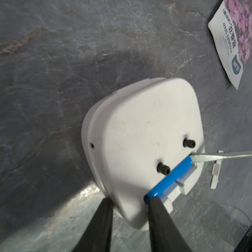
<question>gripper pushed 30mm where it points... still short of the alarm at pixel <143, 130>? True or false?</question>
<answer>False</answer>
